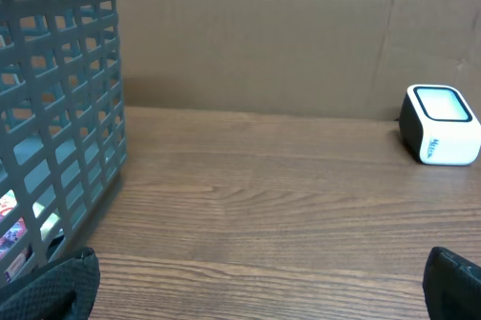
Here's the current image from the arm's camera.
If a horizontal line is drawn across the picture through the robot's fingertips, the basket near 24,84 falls above it.
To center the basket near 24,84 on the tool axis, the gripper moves 13 centimeters left and 3 centimeters up.
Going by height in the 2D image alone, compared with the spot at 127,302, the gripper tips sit higher.
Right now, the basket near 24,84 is 17 centimeters from the gripper tips.
